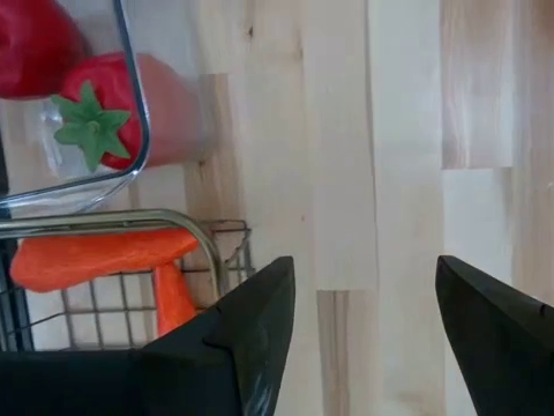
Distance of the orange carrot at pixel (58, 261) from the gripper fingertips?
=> 0.234 metres
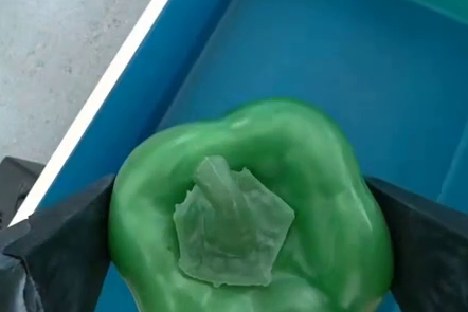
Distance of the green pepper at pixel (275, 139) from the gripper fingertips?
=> 0.029 metres
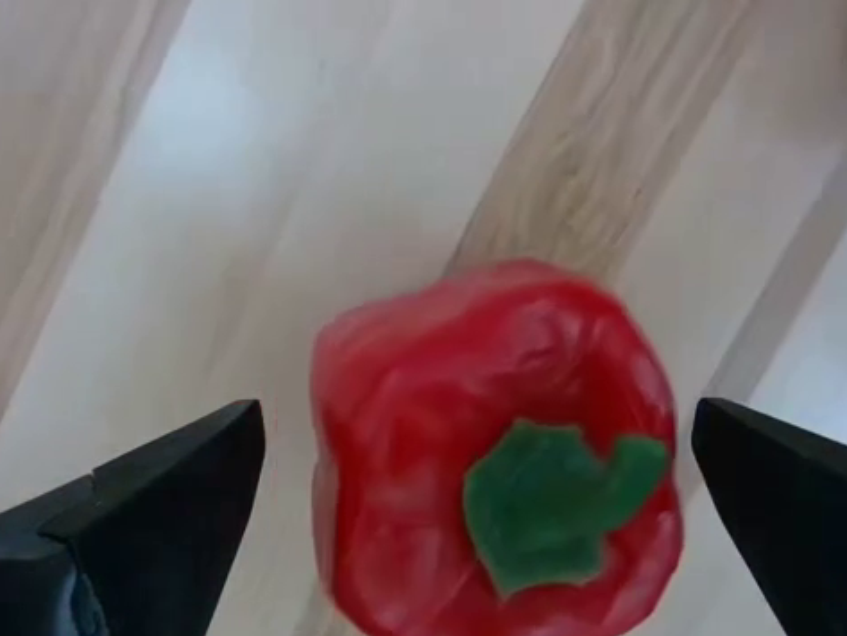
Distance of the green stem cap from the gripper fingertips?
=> 0.021 metres
